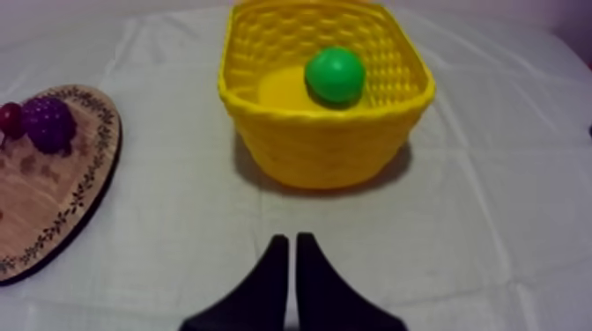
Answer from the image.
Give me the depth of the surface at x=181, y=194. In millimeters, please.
311
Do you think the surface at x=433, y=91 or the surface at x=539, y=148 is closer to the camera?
surface at x=433, y=91
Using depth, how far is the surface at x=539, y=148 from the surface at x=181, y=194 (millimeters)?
431
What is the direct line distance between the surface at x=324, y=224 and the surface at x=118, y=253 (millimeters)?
188
